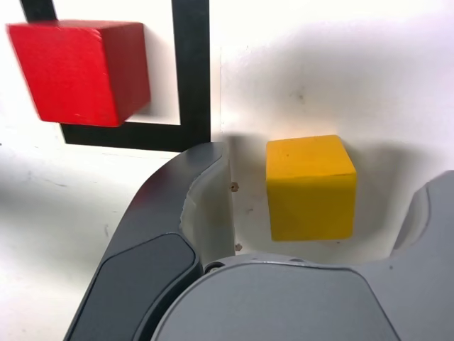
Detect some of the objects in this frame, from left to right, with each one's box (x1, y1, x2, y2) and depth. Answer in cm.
1. red cube: [8, 21, 150, 126]; 11.1 cm
2. yellow cube: [266, 135, 357, 241]; 12.2 cm

